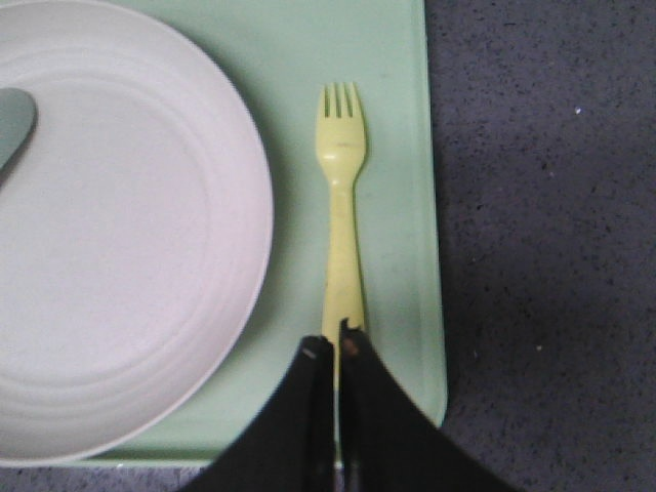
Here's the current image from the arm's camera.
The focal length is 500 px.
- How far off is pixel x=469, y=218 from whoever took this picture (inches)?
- 10.1 inches.
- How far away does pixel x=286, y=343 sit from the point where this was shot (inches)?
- The depth is 9.8 inches.
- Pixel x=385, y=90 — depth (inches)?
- The depth is 10.5 inches.
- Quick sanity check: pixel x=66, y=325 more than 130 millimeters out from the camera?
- Yes
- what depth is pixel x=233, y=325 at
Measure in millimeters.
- I'd say 232 millimeters.
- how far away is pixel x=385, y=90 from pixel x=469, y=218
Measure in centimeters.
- That's roughly 8.0 centimeters.
